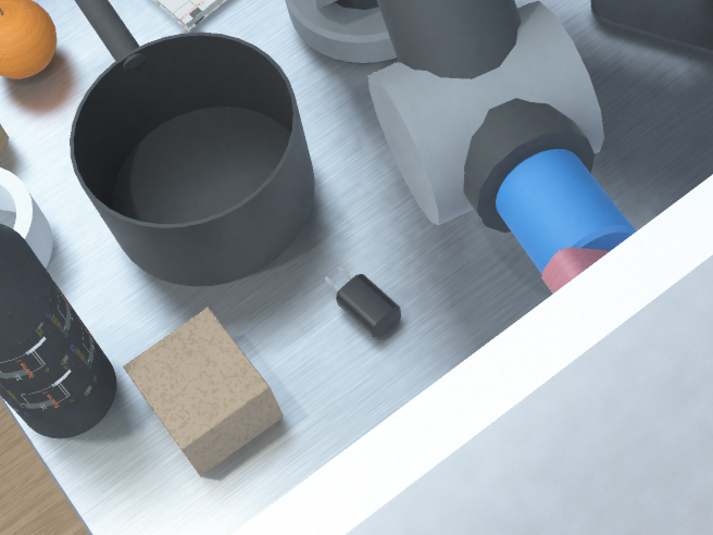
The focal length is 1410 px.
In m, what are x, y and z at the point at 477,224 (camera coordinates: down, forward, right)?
(-0.032, 1.061, 0.091)

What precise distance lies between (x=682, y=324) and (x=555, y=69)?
0.450m

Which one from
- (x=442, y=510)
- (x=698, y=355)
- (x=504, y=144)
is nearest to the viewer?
(x=442, y=510)

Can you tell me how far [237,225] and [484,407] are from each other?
616 mm

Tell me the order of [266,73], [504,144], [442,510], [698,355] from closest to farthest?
[442,510]
[698,355]
[504,144]
[266,73]

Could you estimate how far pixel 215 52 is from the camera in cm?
107.7

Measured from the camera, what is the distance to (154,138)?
1.134 m

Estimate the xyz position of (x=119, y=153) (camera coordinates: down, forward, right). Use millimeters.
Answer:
(-90, 1115, -189)

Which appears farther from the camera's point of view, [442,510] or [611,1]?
[611,1]

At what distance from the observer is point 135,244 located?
40.51 inches

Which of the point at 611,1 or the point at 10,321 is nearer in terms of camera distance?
the point at 10,321

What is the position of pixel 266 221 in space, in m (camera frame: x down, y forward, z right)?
(-0.034, 1.022, -0.065)

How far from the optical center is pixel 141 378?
97.6cm

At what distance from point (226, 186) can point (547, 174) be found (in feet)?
1.107

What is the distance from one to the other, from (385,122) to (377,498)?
0.567 meters

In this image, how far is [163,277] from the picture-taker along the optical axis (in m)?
1.070

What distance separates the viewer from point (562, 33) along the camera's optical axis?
0.878 m

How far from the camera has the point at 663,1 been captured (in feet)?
3.681

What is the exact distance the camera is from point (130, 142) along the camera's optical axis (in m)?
1.125

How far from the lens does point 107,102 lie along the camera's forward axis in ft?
3.524

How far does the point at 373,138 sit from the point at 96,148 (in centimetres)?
21.6

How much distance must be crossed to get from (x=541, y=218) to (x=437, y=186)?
0.075 meters

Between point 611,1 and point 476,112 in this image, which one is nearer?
point 476,112
